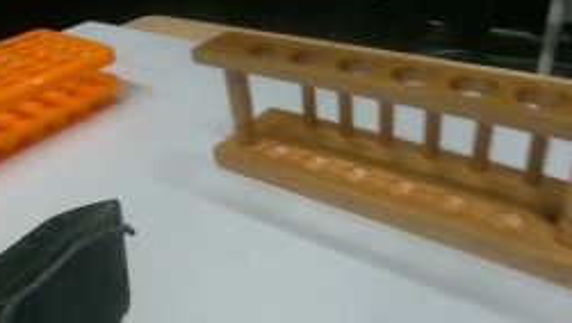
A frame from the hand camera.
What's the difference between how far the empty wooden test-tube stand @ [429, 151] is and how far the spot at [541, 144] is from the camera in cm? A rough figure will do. 5cm
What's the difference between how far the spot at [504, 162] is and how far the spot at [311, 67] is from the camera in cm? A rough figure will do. 5cm
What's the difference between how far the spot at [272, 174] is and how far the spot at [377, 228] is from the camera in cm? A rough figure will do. 4cm
